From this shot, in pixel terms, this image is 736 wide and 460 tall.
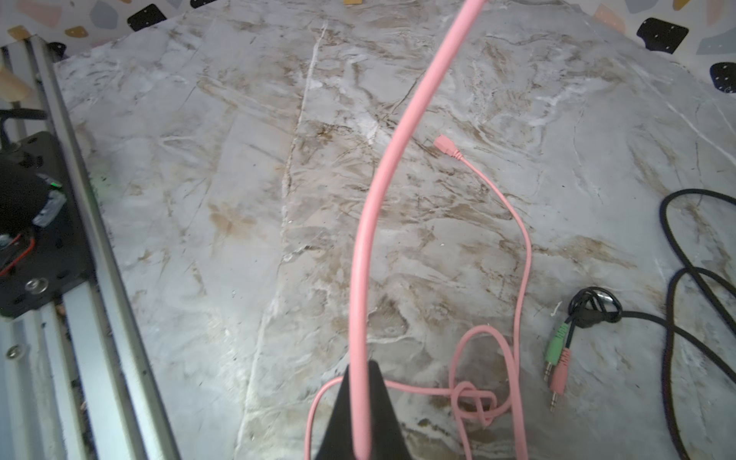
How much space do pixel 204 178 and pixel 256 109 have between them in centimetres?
10.6

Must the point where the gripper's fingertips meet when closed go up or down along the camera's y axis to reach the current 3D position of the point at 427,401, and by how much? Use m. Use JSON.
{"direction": "down", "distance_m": 0.078}

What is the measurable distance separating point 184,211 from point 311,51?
0.27m

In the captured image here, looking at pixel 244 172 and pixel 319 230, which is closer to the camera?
pixel 319 230

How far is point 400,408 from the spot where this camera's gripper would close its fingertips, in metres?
0.14

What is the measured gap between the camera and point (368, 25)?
0.40 m

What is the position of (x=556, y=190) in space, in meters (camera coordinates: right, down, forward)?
(0.211, -0.038, 0.279)

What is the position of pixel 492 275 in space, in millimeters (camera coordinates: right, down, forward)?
(122, 43, 243)

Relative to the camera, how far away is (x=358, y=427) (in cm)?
6.4

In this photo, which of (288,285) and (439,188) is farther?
(439,188)

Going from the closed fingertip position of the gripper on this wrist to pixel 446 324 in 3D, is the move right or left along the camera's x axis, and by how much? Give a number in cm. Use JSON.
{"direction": "right", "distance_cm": 7.4}

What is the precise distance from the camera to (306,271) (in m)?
0.24

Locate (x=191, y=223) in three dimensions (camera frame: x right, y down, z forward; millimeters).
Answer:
(-175, -4, 266)

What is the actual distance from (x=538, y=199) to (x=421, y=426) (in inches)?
9.27

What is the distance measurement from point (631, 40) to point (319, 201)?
20.07 inches

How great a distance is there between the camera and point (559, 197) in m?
0.28

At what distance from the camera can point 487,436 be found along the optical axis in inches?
7.68

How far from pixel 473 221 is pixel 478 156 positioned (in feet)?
0.27

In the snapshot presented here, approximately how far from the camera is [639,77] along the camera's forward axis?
349 millimetres

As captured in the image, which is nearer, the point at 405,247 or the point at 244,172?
the point at 405,247

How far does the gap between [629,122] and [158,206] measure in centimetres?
55.4

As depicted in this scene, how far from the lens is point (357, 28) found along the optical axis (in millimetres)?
392

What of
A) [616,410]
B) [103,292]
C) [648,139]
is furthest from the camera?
[648,139]

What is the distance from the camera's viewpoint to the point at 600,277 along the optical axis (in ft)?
0.80

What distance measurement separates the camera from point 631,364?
21.4 centimetres

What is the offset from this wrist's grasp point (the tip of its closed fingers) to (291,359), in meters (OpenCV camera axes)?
(-0.057, 0.053, 0.122)

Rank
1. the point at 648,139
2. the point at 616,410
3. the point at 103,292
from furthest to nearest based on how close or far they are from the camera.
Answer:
the point at 648,139 > the point at 103,292 > the point at 616,410
